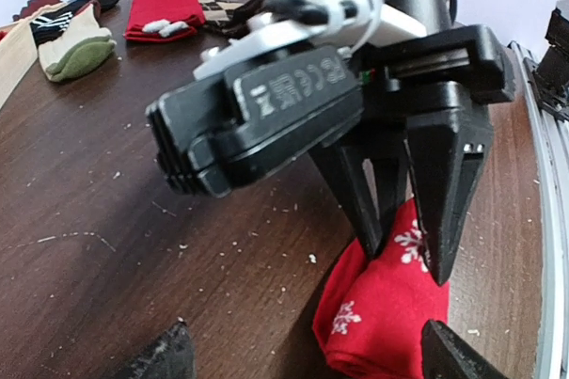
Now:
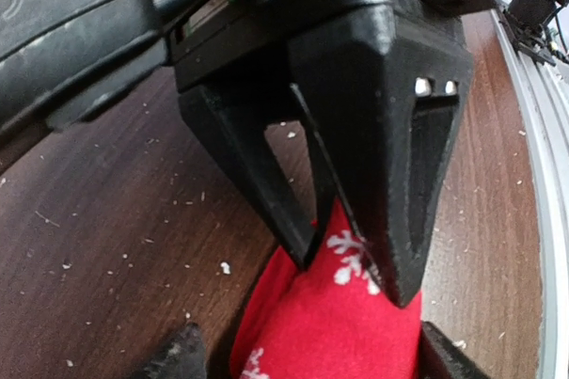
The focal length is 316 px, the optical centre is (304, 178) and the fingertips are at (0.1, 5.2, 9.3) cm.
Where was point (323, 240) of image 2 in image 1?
[390, 238]
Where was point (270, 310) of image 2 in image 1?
[349, 283]
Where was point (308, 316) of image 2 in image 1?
[383, 282]
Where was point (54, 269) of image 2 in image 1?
[171, 247]
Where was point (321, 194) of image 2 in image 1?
[384, 211]
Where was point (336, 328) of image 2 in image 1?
[401, 290]
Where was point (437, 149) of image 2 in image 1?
[468, 185]
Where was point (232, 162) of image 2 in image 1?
[339, 182]
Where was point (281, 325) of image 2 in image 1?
[366, 287]
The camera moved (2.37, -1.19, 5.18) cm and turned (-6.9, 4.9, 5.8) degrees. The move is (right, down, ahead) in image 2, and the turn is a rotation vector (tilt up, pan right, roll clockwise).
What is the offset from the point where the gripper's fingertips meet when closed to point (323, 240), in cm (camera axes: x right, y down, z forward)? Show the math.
Match in image 1: (390, 238)
Lens distortion: small
Without the rotation = (390, 238) rotated by (6.9, -4.9, -5.8) degrees = (364, 191)
Disparity in y = 191 - 240 = -49 px
Pixels from centre = 191 - 178 = 13 px
Depth = (focal length * move down - pixels from centre * move ahead) / disparity = (316 * (-1.19) - 13 * 5.18) / (-49) = (-376.04 - 67.34) / (-49) = -443.38 / (-49) = 9.0 cm
Right of the camera = (x - centre x) * depth / focal length = (323 - 304) * 9.0 / 316 = 0.5 cm
Down from the camera = (y - centre y) * depth / focal length = (240 - 178) * 9.0 / 316 = 1.8 cm
From the fingertips = (right, down, depth) - fingertips = (0.5, 1.8, 9.0) - (0.1, 5.2, 9.3) = (0.4, -3.4, -0.3) cm
Between the fingers? no
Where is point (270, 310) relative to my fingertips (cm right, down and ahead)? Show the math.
Match in image 1: (349, 283)
Lens distortion: small
Without the rotation = (349, 283) rotated by (6.9, -4.9, -5.8) degrees = (329, 238)
Disparity in y = 238 - 310 = -72 px
Pixels from centre = 238 - 178 = 60 px
Depth = (focal length * move down - pixels from centre * move ahead) / disparity = (316 * (-1.19) - 60 * 5.18) / (-72) = (-376.04 - 310.8) / (-72) = -686.84 / (-72) = 9.5 cm
Right of the camera ~ -1.1 cm
Down from the camera ~ 4.2 cm
From the fingertips = (right, down, depth) - fingertips = (-1.1, 4.2, 9.5) - (0.1, 5.2, 9.3) = (-1.2, -1.0, 0.2) cm
Between the fingers? maybe
